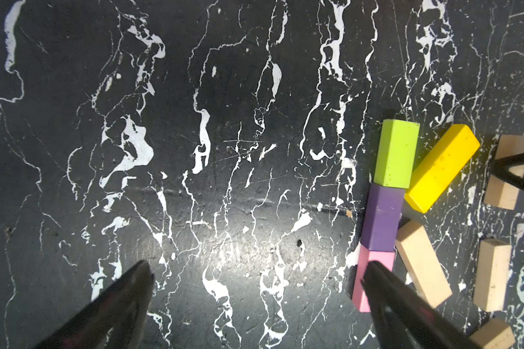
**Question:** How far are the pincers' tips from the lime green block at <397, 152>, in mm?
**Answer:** 177

